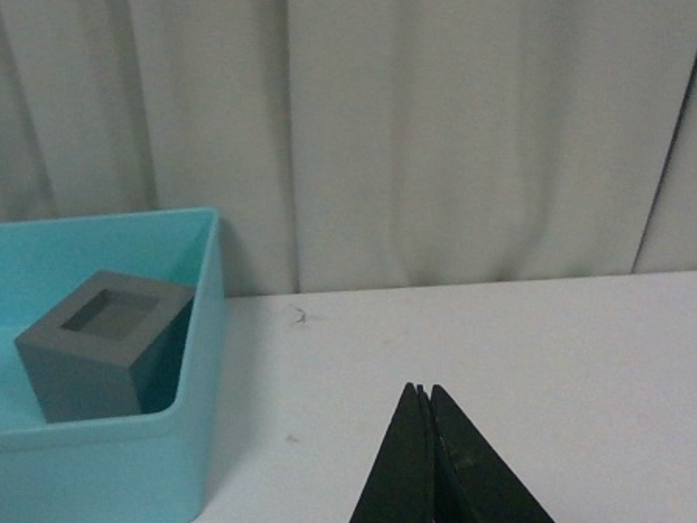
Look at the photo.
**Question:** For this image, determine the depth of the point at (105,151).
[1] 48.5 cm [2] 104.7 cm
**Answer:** 1

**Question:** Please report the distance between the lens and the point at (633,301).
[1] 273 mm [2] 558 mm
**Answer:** 2

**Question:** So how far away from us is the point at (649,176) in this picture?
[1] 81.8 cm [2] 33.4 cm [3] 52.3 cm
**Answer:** 3

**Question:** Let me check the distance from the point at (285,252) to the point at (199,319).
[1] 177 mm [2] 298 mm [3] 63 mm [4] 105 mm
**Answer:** 1

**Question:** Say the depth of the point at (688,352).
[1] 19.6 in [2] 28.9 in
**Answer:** 1

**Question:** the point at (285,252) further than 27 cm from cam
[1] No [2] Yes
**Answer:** 2

